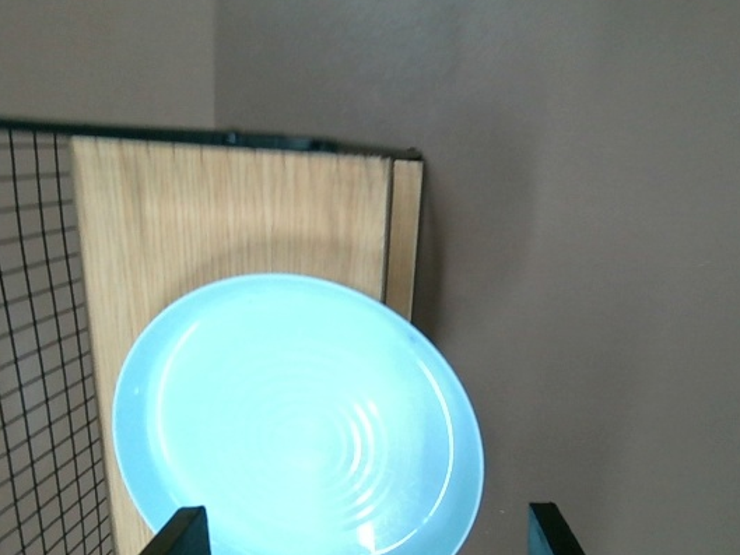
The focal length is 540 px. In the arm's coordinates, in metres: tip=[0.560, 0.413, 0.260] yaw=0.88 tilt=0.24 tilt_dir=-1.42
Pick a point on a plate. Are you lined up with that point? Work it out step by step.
Plate: pixel (284, 406)
Going straight down, the gripper lands at: (411, 387)
Gap right in the image ≈ -0.063 m
Gap up in the image ≈ -0.015 m
Image right, in the arm's axes = (cos(yaw), sin(yaw)) = (cos(0.88), sin(0.88)) = (0.637, 0.771)
Image up, in the arm's axes = (-sin(yaw), cos(yaw)) = (-0.771, 0.637)
Move = gap right × image right + gap up × image up = -0.063 × (0.637, 0.771) + (-0.015) × (-0.771, 0.637) = (-0.029, -0.058) m
Target = tip + move = (0.560, 0.413) + (-0.029, -0.058) = (0.531, 0.355) m
Length of the move = √((-0.029)² + (-0.058)²) = 0.065 m
Lined up (within 0.02 m)? 0.065 ≥ 0.02, so no
